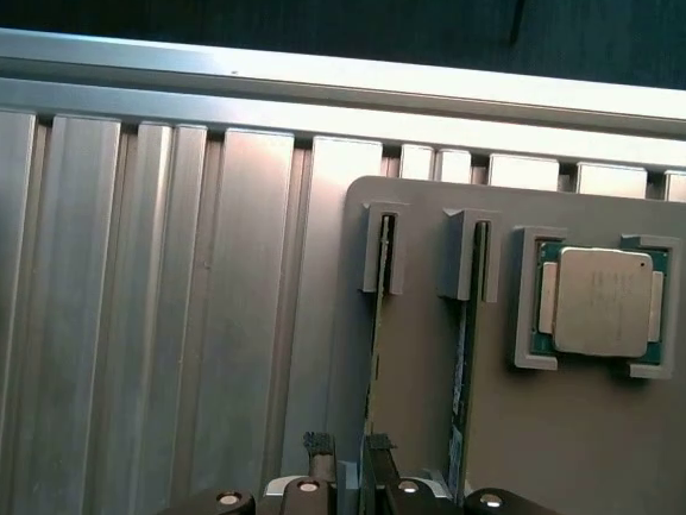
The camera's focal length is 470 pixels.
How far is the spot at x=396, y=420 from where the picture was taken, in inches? 7.9in.
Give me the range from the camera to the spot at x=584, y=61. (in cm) 109.7cm.
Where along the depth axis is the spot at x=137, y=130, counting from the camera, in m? 0.213m.
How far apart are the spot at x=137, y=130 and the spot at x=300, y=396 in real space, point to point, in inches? 5.6in.
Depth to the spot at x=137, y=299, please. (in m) 0.207m.
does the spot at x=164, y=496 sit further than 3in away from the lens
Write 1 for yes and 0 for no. 1
